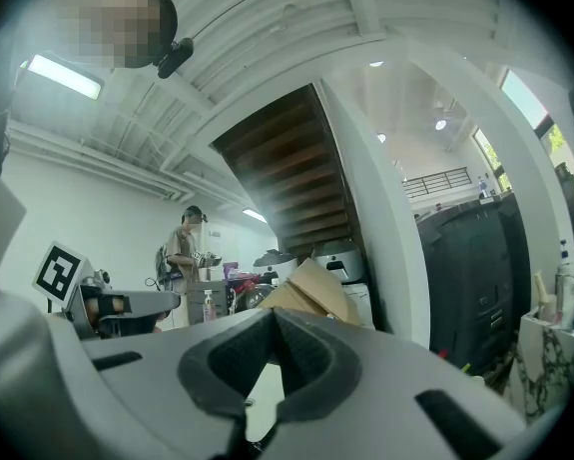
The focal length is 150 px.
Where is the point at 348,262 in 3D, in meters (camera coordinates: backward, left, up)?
(-1.366, -0.588, -0.303)

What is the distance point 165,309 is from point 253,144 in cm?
188.5

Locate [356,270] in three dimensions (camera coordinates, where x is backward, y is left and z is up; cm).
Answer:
(-133.3, -66.0, -37.5)

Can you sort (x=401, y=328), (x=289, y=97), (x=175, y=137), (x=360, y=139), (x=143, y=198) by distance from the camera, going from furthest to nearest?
(x=143, y=198), (x=175, y=137), (x=289, y=97), (x=360, y=139), (x=401, y=328)

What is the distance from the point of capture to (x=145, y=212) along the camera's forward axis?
1.782 m

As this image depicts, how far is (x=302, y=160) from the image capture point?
1.668 m

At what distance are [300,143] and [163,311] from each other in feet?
6.057

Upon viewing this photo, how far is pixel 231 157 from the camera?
1.764m

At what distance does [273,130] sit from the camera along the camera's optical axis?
59.11 inches

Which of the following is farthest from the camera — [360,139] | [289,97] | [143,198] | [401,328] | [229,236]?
[229,236]

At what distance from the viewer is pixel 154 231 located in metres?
1.871

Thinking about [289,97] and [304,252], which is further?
[304,252]

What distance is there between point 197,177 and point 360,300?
2372 mm

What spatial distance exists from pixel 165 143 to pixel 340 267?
8.278ft

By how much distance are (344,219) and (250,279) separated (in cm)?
171.3

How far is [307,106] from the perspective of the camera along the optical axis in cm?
127.8

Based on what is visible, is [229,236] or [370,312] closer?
[370,312]

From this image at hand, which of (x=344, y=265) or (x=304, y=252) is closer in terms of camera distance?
(x=344, y=265)

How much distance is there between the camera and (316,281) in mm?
640

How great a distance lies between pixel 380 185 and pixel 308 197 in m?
1.340

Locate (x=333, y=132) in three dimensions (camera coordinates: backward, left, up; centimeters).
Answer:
(-169.8, -60.3, 122.5)

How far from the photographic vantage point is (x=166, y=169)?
160.0 cm

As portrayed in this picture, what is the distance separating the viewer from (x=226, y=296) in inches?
33.17
